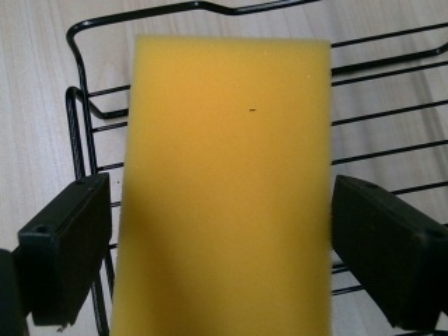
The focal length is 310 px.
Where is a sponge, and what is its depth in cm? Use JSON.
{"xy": [227, 174], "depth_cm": 9.9}
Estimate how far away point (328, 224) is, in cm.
8.7
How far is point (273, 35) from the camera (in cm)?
17.7
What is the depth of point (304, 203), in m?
0.10
